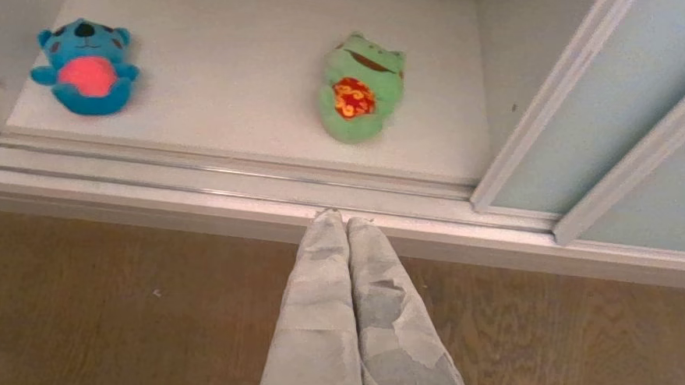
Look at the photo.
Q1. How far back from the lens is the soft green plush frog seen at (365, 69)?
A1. 77.9 cm.

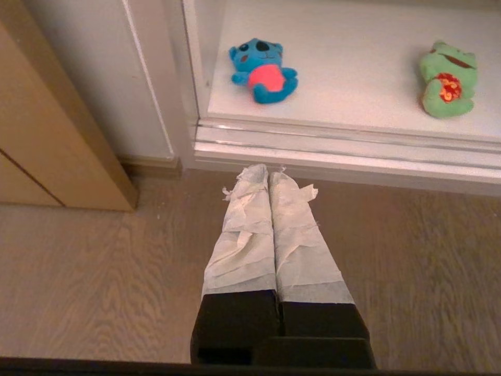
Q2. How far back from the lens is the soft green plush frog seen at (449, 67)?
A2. 76.1 cm.

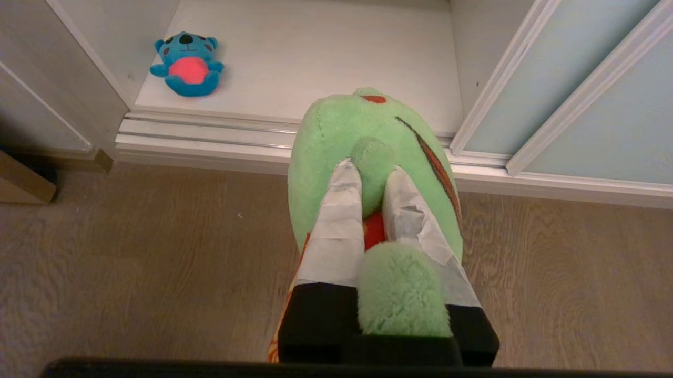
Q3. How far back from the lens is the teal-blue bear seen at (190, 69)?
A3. 75.0 cm.

